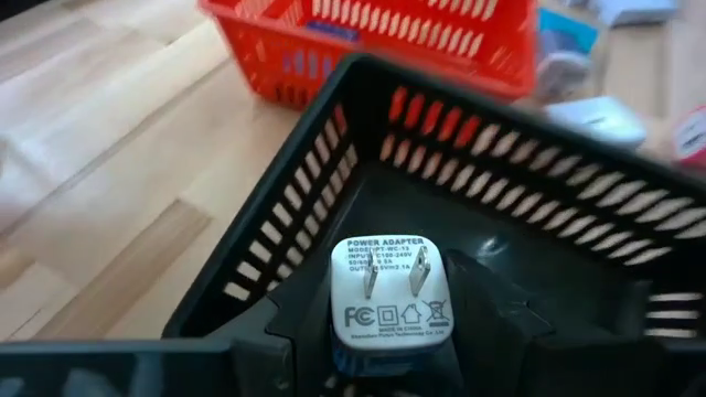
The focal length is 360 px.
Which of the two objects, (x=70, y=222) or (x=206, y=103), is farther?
(x=206, y=103)

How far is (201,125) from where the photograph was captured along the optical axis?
19.4cm

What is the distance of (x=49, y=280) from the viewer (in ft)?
0.461

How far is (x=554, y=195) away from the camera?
14.1cm

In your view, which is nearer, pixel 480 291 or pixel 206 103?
pixel 480 291

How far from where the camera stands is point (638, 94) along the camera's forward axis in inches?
9.81

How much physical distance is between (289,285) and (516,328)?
0.152 feet

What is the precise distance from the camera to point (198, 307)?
0.291ft

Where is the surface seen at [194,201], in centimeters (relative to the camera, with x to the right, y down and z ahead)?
(-7.6, 0.0, 16.7)

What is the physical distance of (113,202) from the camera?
163mm

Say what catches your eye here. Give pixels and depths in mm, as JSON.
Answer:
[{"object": "black bin", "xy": [552, 210], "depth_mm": 147}]

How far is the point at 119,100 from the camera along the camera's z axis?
0.198m

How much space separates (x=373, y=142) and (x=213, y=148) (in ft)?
0.282

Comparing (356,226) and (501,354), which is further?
(356,226)

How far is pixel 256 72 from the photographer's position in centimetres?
18.8

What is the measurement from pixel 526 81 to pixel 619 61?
18.5 centimetres

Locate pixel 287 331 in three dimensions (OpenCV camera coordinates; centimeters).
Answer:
(-1.2, 2.2, 6.0)

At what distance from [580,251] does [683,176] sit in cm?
5.6
